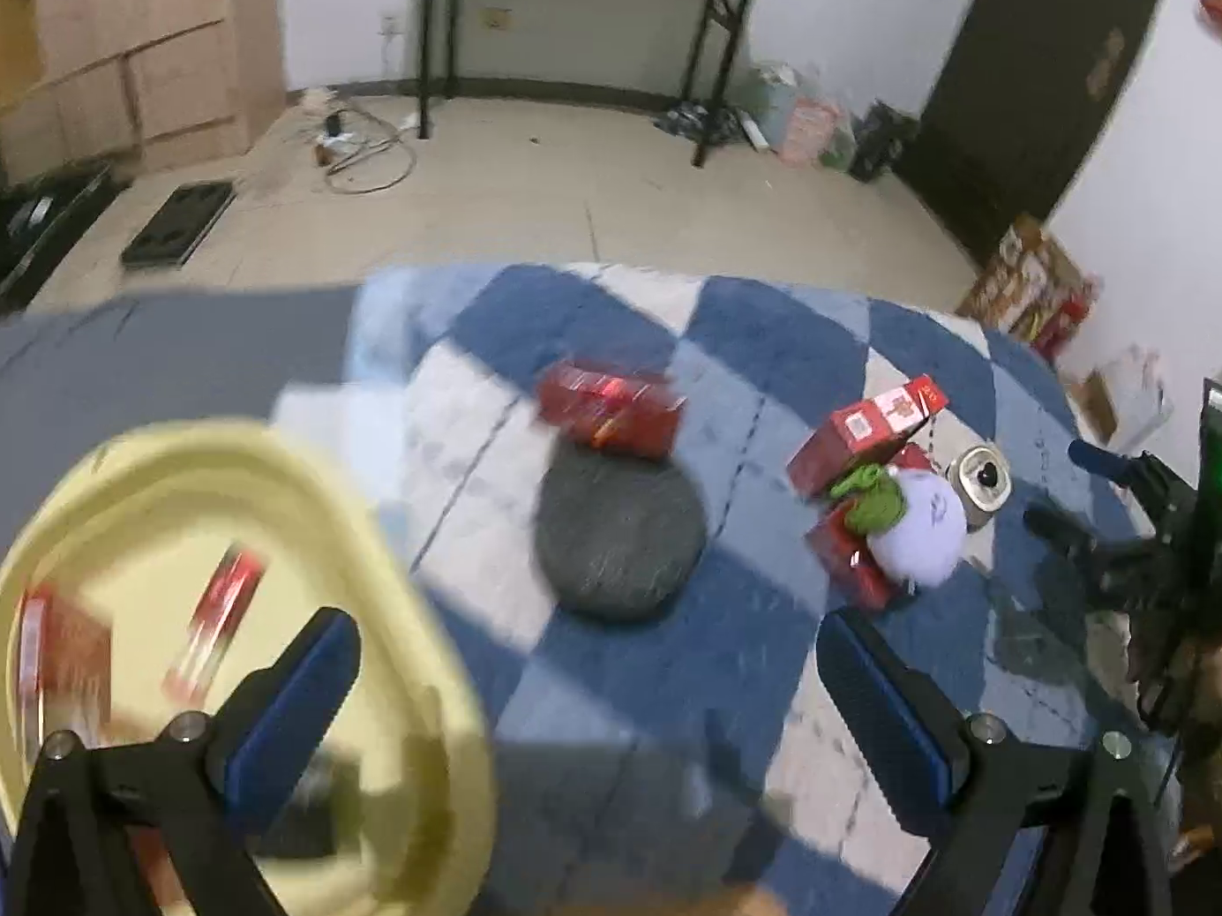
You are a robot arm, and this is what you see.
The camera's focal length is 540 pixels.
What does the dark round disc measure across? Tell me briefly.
0.061 metres, roughly.
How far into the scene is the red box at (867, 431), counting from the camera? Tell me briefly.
The red box at (867, 431) sits about 0.226 metres away.
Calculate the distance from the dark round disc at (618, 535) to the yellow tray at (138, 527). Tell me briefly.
Estimated: 0.225 metres.
